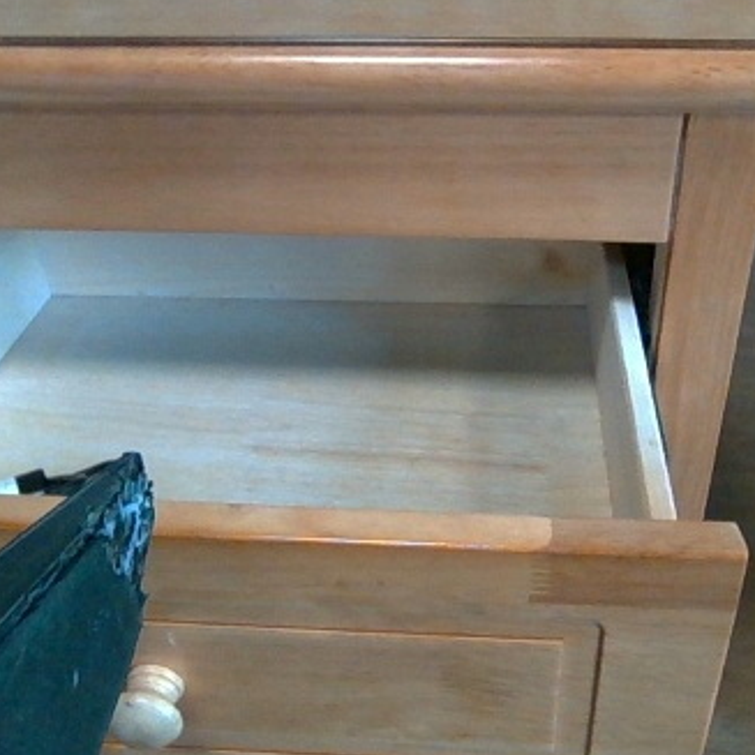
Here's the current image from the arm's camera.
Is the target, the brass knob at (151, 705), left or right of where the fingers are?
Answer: left
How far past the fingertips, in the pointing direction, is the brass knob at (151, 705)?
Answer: 10.2cm
